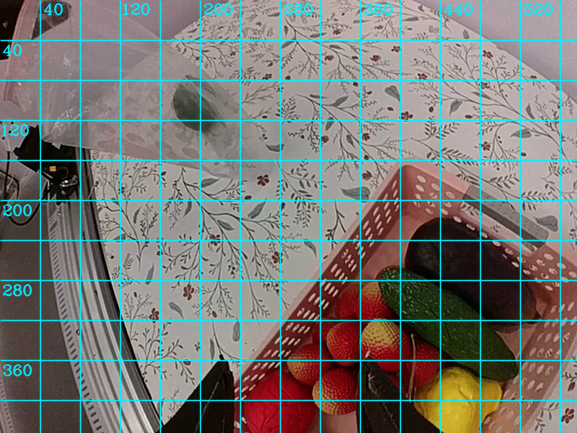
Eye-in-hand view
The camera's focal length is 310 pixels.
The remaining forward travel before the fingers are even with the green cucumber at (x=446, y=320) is 3.0 inches.
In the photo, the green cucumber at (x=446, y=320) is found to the right of the gripper.
